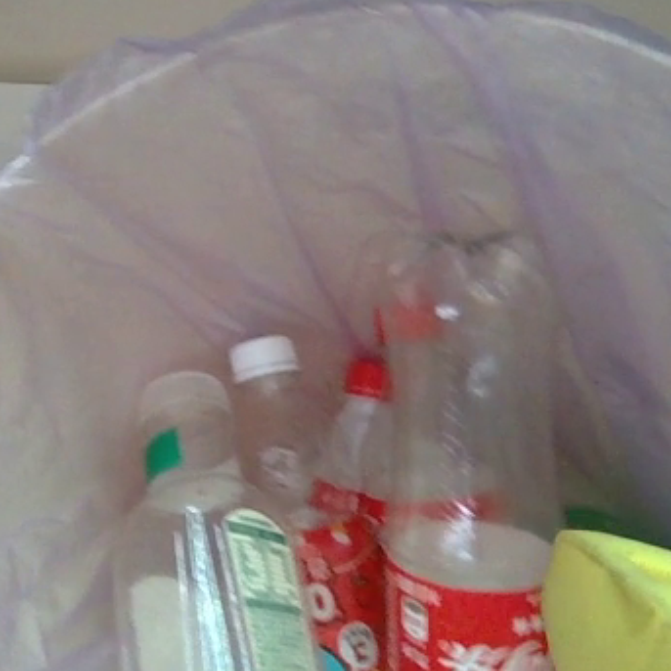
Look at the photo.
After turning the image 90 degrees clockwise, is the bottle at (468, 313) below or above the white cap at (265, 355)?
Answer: below
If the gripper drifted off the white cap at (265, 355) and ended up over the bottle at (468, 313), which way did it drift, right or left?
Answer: right
